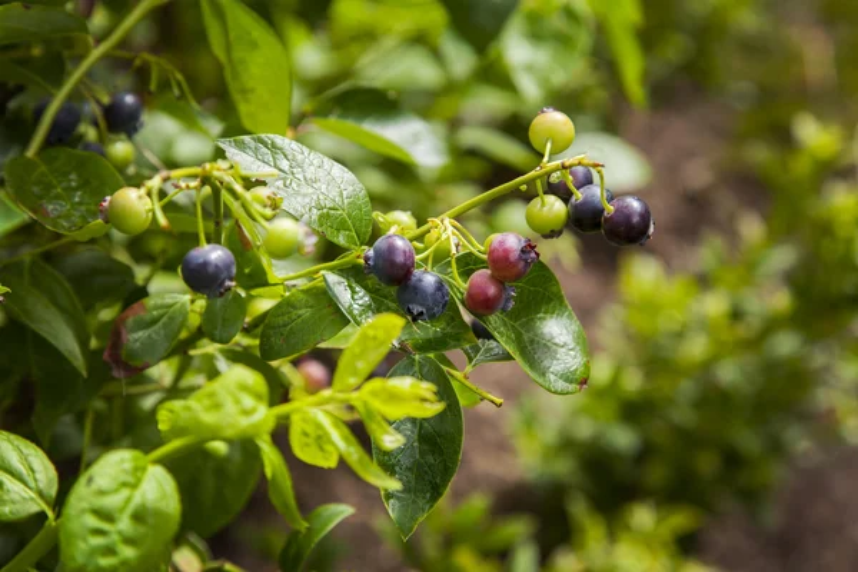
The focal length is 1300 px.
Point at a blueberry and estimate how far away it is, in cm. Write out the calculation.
Position in the image: (209, 270)
Opposite edges: (182, 263), (235, 276)
Size in pixels = √((235 - 182)² + (276 - 263)²) = 55 px
Real size ≈ 1.2 cm
Depth = focal length · real size / size in pixels = 1300 · 1.2 / 55 = 28.4 cm
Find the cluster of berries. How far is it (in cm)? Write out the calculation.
Position in the image: (589, 193)
Opposite edges: (529, 130), (627, 245)
Size in pixels = √((627 - 529)² + (245 - 130)²) = 151 px
Real size ≈ 3.7 cm
Depth = focal length · real size / size in pixels = 1300 · 3.7 / 151 = 31.9 cm
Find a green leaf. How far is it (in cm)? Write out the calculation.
Position in the image: (422, 449)
Opposite edges: (406, 538), (436, 362)
Size in pixels = √((436 - 406)² + (538 - 362)²) = 179 px
Real size ≈ 4.3 cm
Depth = focal length · real size / size in pixels = 1300 · 4.3 / 179 = 31.2 cm
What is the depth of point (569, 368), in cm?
31.9
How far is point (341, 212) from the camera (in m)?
0.32
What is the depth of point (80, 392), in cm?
35.7
